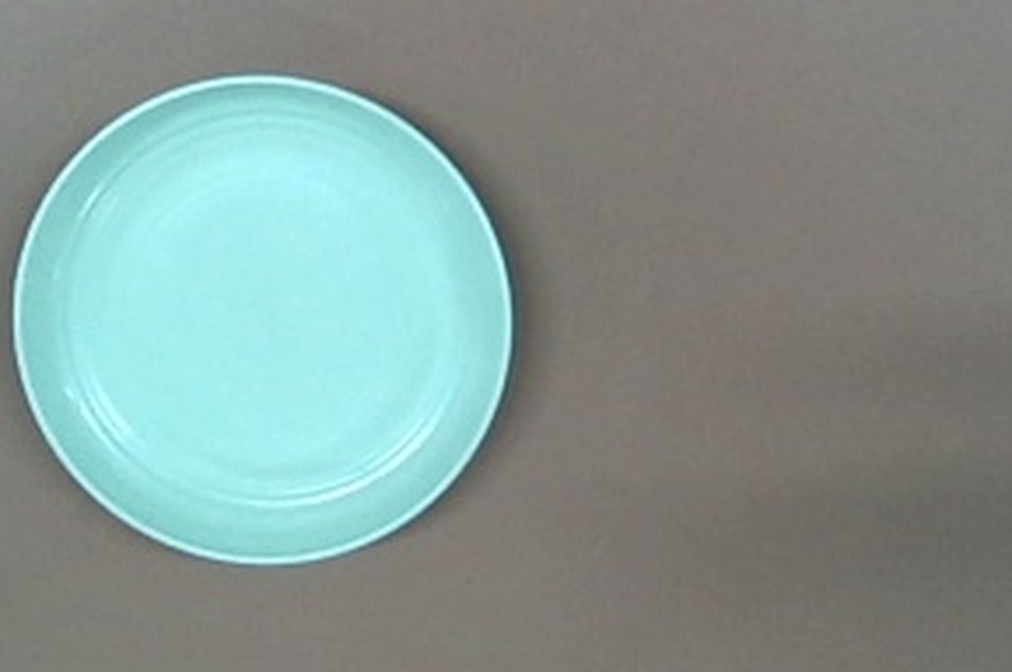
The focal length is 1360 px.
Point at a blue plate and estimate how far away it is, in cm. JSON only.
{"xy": [260, 278], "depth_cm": 56.0}
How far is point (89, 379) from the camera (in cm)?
56.0
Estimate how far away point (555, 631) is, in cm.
58.6
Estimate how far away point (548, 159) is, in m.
0.562
